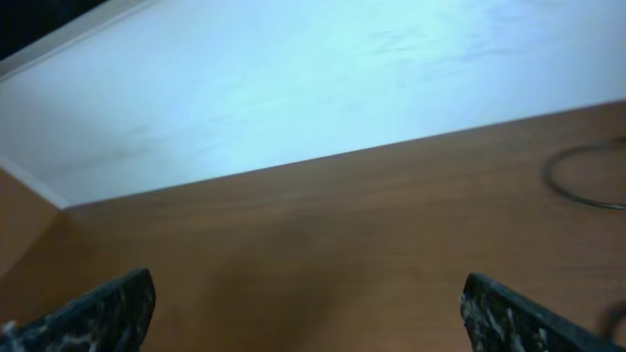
**Question:** What depth does the camera see the spot at 121,129 at? No need to be exact.
**Answer:** 28 inches

**Question:** Looking at this photo, what's the depth of the spot at 248,331? No need to be exact.
**Answer:** 17 inches

**Question:** What depth does the camera see the spot at 373,320 at? No need to be exact.
**Answer:** 15 inches

**Question:** How far off is the spot at 130,34 from the spot at 59,55? No need to be exact.
**Answer:** 7 inches

**Question:** Check: the spot at 312,101 nearer than 40 inches to camera? (yes/no)
**Answer:** Yes

**Question:** For this image, determine the depth of the spot at 282,266. No need to be exact.
**Answer:** 20 inches

**Question:** From where this photo was taken, how far away is the spot at 130,34? No need to be exact.
**Answer:** 22 inches

